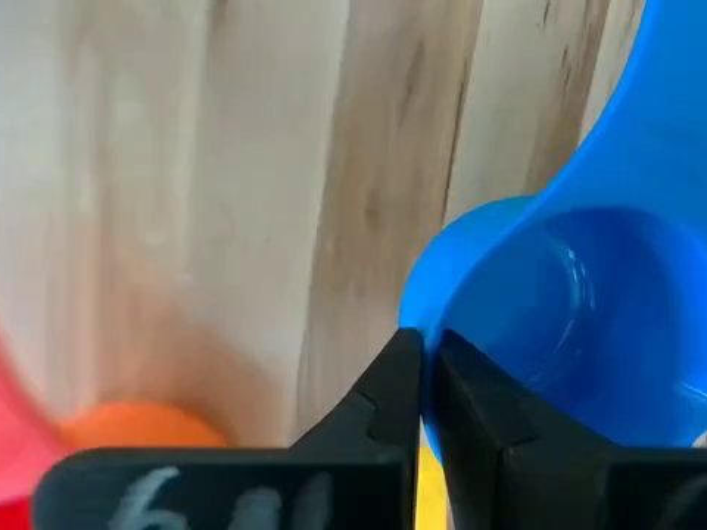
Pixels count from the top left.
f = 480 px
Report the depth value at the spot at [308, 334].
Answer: The depth is 176 mm.
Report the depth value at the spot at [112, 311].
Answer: The depth is 171 mm.
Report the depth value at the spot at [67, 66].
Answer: The depth is 156 mm.
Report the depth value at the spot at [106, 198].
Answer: The depth is 164 mm.
